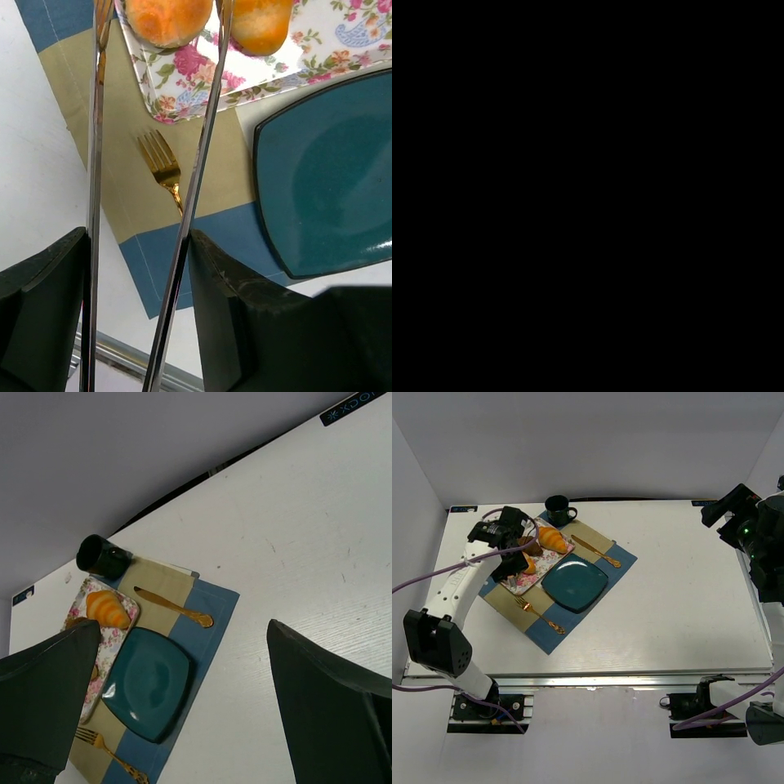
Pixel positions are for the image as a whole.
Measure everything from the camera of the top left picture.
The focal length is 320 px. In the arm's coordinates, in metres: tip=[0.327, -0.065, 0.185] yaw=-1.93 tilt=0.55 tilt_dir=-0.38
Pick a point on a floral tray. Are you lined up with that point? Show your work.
Floral tray: pixel (189, 73)
Spot straight below the gripper: (143, 159)
Gap right in the image ≈ 0.040 m
Gap up in the image ≈ 0.077 m
Image right, in the arm's axes = (cos(yaw), sin(yaw)) = (cos(-1.93), sin(-1.93)) = (-0.352, -0.936)
Image up, in the arm's axes = (-sin(yaw), cos(yaw)) = (0.936, -0.352)
Move = gap right * image right + gap up * image up = 0.040 * (-0.352, -0.936) + 0.077 * (0.936, -0.352) = (0.058, -0.065) m
Goal = tip + move = (0.327, -0.065) + (0.058, -0.065) = (0.385, -0.130) m
Distance to move = sqrt(0.058^2 + (-0.065)^2) = 0.087 m
Lined up (within 0.02 m)? 0.087 >= 0.02, so no
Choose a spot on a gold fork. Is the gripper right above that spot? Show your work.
Gold fork: pixel (164, 167)
Spot straight below the gripper: (143, 159)
Gap right in the image ≈ 0.020 m
Gap up in the image ≈ -0.008 m
Image right, in the arm's axes = (cos(yaw), sin(yaw)) = (cos(-1.93), sin(-1.93)) = (-0.352, -0.936)
Image up, in the arm's axes = (-sin(yaw), cos(yaw)) = (0.936, -0.352)
Move = gap right * image right + gap up * image up = 0.020 * (-0.352, -0.936) + (-0.008) * (0.936, -0.352) = (-0.015, -0.016) m
Goal = tip + move = (0.327, -0.065) + (-0.015, -0.016) = (0.312, -0.081) m
Distance to move = sqrt((-0.015)^2 + (-0.016)^2) = 0.022 m
Lined up (within 0.02 m)? 0.022 >= 0.02, so no
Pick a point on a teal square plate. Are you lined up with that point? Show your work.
Teal square plate: pixel (336, 180)
Spot straight below the gripper: (143, 159)
Gap right in the image ≈ 0.180 m
Gap up in the image ≈ -0.016 m
Image right, in the arm's axes = (cos(yaw), sin(yaw)) = (cos(-1.93), sin(-1.93)) = (-0.352, -0.936)
Image up, in the arm's axes = (-sin(yaw), cos(yaw)) = (0.936, -0.352)
Move = gap right * image right + gap up * image up = 0.180 * (-0.352, -0.936) + (-0.016) * (0.936, -0.352) = (-0.078, -0.163) m
Goal = tip + move = (0.327, -0.065) + (-0.078, -0.163) = (0.249, -0.228) m
Distance to move = sqrt((-0.078)^2 + (-0.163)^2) = 0.181 m
Lined up (within 0.02 m)? 0.181 >= 0.02, so no
